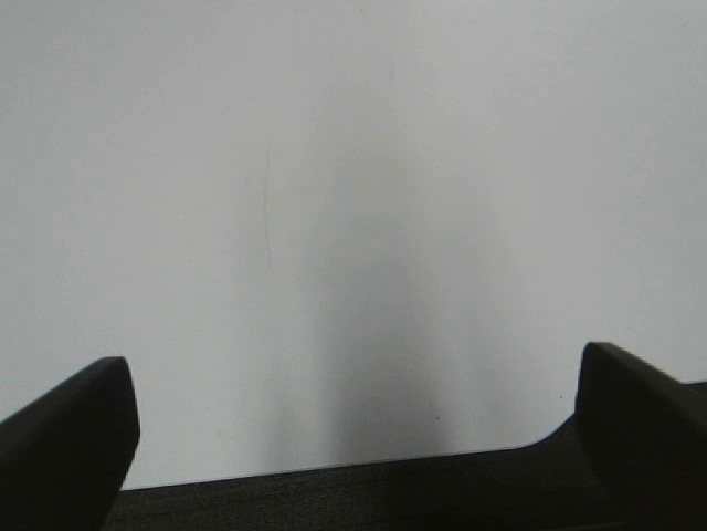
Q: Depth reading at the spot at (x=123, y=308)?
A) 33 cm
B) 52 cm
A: A
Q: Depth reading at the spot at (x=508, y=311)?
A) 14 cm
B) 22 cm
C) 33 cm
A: C
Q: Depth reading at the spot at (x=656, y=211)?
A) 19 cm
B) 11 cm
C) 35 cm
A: C
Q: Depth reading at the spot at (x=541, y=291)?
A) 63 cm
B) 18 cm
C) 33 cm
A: C
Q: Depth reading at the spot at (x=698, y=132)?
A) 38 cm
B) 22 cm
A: A
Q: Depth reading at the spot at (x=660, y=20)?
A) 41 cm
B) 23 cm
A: A
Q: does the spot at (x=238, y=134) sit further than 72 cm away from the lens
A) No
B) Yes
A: A
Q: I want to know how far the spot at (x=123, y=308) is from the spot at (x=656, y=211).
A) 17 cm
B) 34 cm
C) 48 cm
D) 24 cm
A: B
